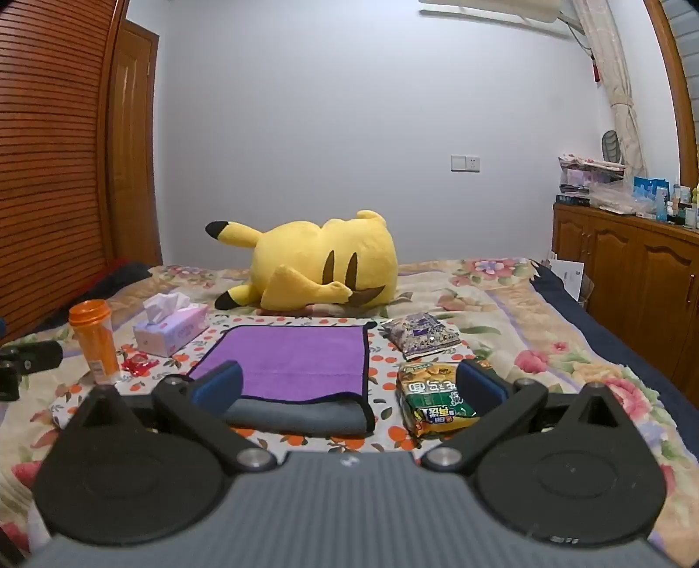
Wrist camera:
> Depth reading at the green packet seen at x=435, y=400?
approx. 0.36 meters
> Check which of the towel seen at x=293, y=358 and the surface at x=321, y=212 is farther from the camera.
the surface at x=321, y=212
> Which has the larger depth value, the surface at x=593, y=182 or the surface at x=426, y=99?
the surface at x=426, y=99
> Say the depth of the surface at x=584, y=248.
approx. 1.37 meters
